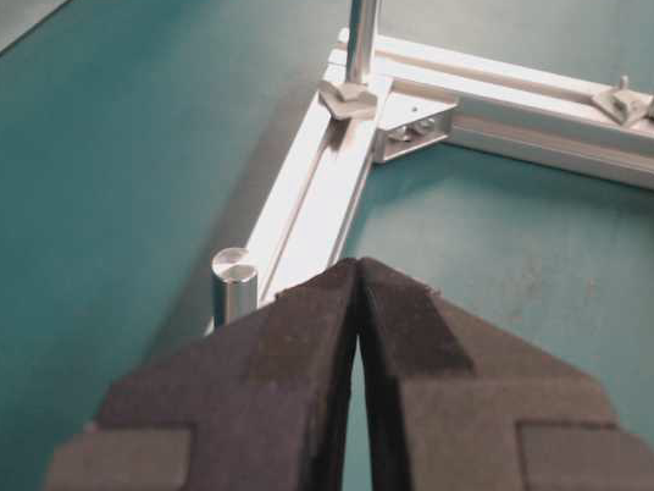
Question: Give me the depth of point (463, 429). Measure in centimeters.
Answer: About 6.4 cm.

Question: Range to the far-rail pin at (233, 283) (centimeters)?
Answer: Depth: 19.7 cm.

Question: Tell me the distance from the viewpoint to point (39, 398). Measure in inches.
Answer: Maybe 3.6 in.

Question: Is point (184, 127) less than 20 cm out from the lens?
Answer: no

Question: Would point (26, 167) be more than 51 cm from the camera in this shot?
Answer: no

